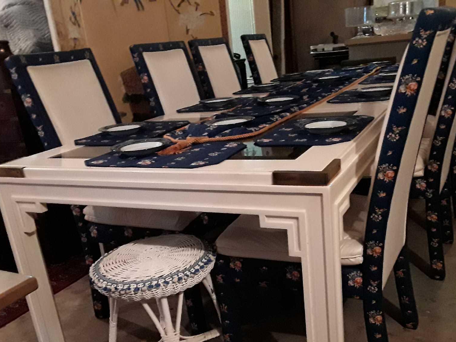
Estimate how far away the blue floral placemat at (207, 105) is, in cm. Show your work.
Opposite edges: (177, 110), (237, 102)
Physical size ≈ 25.4 cm
Size in pixels = √((237 - 177)² + (110 - 102)²) = 61 px
Focal length ≈ 490 px
Depth = focal length × physical size / size in pixels = 490 × 25.4 / 61 = 204.0 cm
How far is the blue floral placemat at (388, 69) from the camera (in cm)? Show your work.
Opposite edges: (378, 71), (398, 68)
Physical size ≈ 11.7 cm
Size in pixels = √((398 - 378)² + (71 - 68)²) = 20 px
Depth = focal length × physical size / size in pixels = 490 × 11.7 / 20 = 286.6 cm
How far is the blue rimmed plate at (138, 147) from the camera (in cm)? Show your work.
Opposite edges: (112, 150), (170, 144)
Physical size ≈ 15.7 cm
Size in pixels = √((170 - 112)² + (150 - 144)²) = 58 px
Depth = focal length × physical size / size in pixels = 490 × 15.7 / 58 = 132.6 cm
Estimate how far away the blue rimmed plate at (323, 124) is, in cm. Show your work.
Opposite edges: (297, 126), (356, 123)
Physical size ≈ 16.1 cm
Size in pixels = √((356 - 297)² + (126 - 123)²) = 59 px
Depth = focal length × physical size / size in pixels = 490 × 16.1 / 59 = 133.7 cm
